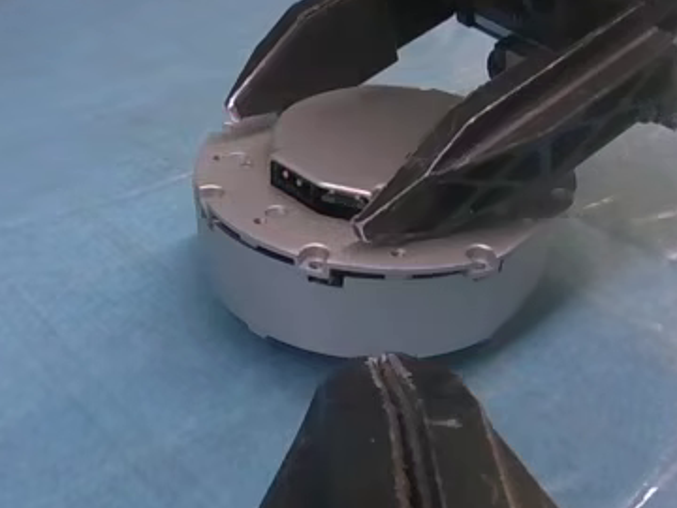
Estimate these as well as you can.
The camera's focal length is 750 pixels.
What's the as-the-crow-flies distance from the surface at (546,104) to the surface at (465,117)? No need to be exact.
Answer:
17 millimeters.
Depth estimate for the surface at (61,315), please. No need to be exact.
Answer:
194 millimeters.
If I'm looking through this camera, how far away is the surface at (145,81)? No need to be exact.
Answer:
327 millimeters.
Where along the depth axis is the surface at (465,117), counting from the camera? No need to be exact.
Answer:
151 millimeters.
